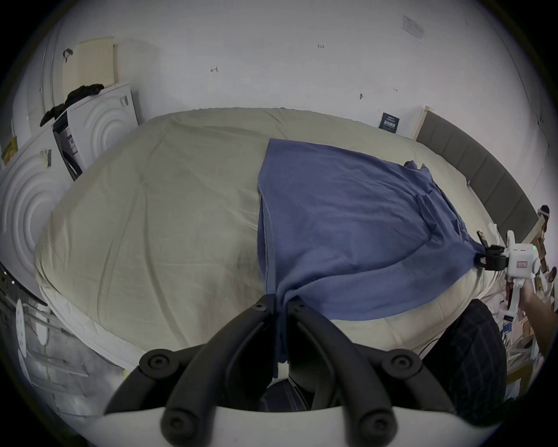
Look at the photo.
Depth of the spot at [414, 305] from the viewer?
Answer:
About 6.7 in
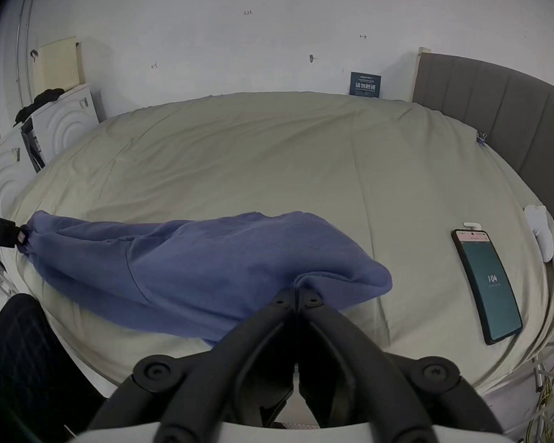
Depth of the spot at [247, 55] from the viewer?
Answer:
About 32.9 in
